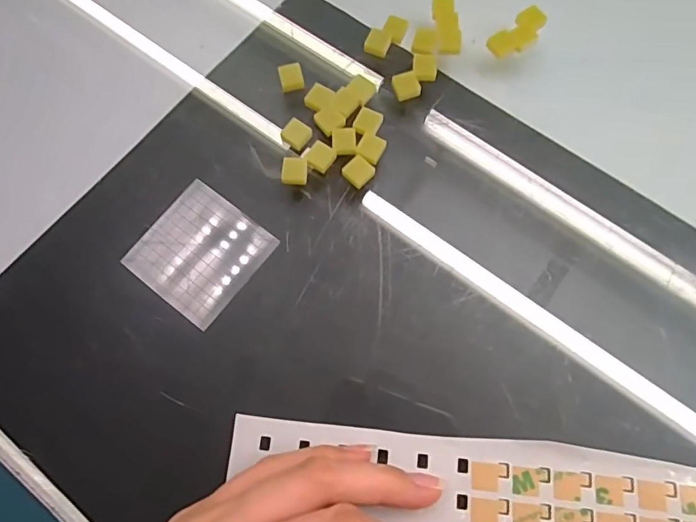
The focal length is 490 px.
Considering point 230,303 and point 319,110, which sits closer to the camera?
point 319,110

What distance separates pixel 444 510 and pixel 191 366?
8.453 feet

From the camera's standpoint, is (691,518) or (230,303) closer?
(691,518)

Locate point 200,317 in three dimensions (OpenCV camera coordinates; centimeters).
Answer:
(-77.3, 29.1, 256.9)

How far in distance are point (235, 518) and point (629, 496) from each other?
13.7cm

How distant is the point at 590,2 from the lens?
3.661 feet

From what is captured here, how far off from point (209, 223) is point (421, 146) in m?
1.912

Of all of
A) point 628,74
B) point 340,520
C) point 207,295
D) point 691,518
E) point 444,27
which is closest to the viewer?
point 340,520

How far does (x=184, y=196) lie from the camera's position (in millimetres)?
2713

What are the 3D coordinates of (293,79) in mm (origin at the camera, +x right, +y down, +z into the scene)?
(-25, -84, 227)

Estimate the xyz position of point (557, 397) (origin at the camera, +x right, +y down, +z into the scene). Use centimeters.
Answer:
(33.1, 21.6, 79.1)

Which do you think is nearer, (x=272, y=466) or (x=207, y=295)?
(x=272, y=466)

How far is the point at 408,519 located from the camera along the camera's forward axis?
6.88 inches

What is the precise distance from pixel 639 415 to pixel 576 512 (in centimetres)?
66.1

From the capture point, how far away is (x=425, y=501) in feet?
0.553

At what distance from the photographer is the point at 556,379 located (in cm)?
79.6

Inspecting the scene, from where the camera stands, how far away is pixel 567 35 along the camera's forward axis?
115.0 cm

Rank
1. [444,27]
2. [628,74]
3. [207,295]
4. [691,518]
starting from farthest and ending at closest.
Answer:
[207,295], [628,74], [444,27], [691,518]

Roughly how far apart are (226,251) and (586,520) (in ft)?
8.402

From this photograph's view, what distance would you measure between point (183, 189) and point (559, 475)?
276.7 cm

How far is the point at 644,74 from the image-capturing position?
1.053 metres

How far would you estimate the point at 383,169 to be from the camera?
101.1 centimetres

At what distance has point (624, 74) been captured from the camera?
1085 mm
